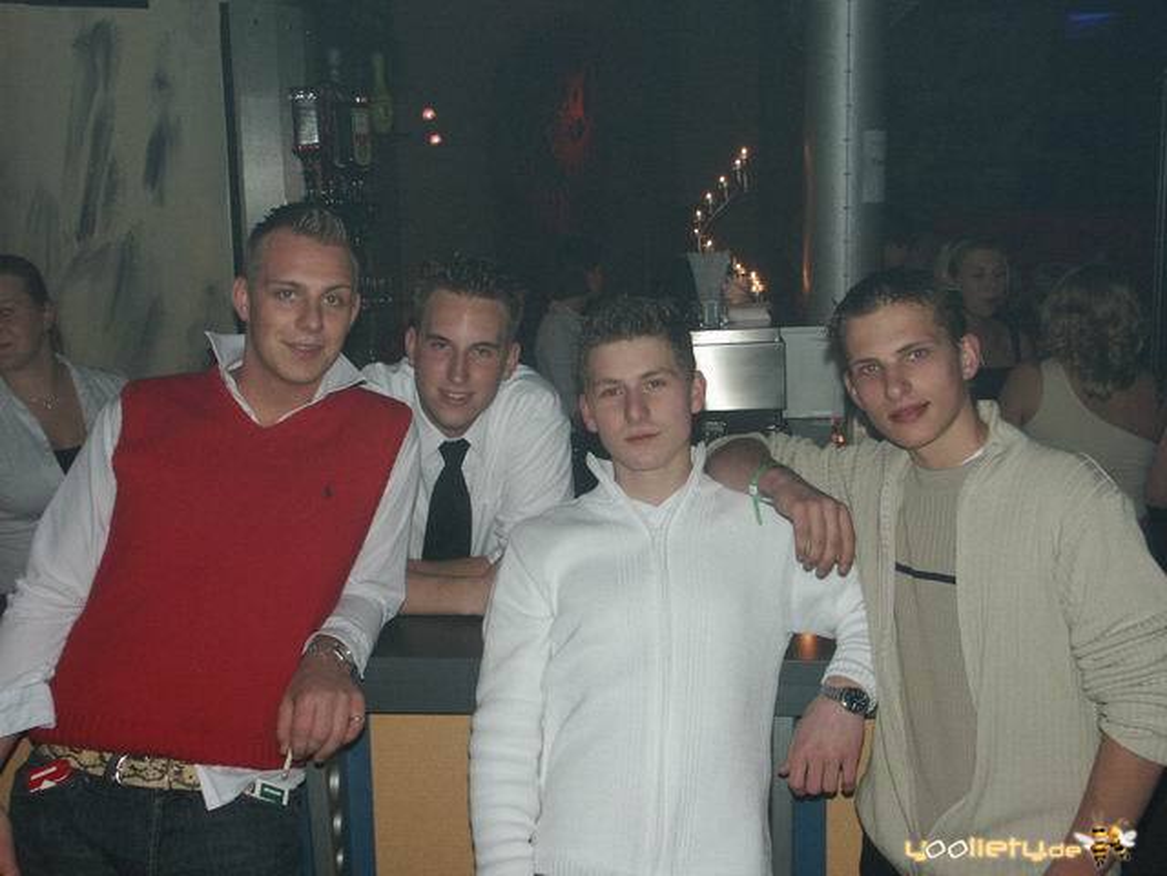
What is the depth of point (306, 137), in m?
3.859
